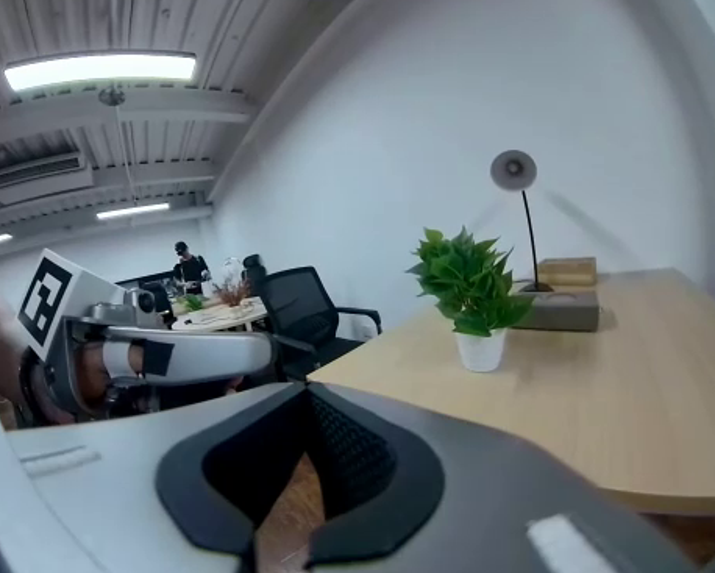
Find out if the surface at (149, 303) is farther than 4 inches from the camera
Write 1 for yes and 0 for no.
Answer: 1
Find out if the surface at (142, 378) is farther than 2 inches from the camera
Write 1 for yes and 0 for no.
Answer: 1
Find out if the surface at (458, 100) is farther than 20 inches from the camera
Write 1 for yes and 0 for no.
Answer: 1
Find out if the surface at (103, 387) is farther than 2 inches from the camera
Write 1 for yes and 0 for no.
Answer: 1
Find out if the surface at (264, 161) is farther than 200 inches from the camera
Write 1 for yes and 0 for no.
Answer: 0
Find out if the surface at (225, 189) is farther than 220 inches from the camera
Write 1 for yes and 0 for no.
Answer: 0
